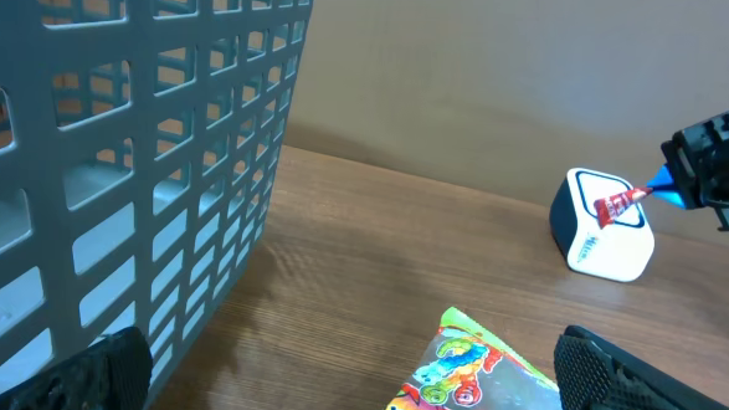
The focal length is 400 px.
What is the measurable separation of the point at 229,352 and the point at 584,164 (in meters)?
0.54

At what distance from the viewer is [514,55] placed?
534 millimetres

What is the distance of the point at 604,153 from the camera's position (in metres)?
0.58

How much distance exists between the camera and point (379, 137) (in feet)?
2.00

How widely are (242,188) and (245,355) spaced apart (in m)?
0.13

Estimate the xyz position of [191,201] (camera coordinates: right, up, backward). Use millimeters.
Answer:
(-76, 1, -175)

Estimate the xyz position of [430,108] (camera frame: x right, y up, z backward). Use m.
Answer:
(0.094, 0.138, -0.581)

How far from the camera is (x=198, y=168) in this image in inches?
6.66

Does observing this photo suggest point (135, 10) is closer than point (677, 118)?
Yes

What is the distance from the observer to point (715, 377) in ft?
1.21

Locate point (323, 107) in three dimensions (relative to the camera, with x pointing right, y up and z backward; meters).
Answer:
(-0.061, 0.144, -0.598)

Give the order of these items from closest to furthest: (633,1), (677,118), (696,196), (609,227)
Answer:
(696,196)
(609,227)
(633,1)
(677,118)

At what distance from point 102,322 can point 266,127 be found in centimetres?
15.1

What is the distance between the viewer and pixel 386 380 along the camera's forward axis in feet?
0.97

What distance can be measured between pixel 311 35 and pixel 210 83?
0.44 meters

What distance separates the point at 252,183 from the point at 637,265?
0.44m

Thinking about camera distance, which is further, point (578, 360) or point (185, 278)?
point (185, 278)

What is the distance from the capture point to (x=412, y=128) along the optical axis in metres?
0.60

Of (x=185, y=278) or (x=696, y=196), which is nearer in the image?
(x=185, y=278)

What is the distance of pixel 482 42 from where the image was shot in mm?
532

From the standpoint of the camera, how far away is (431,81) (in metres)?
0.56

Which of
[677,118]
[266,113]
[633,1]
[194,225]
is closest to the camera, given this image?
[194,225]

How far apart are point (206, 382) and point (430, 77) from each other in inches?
18.13
